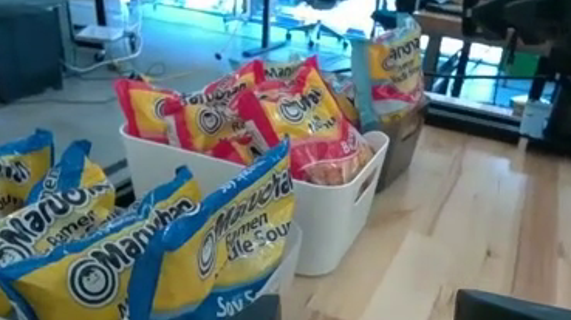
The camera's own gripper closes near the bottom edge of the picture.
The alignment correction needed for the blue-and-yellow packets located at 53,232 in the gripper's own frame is 14.5 centimeters to the left and 3.2 centimeters down.
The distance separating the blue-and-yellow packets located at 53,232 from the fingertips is 20.3 centimeters.
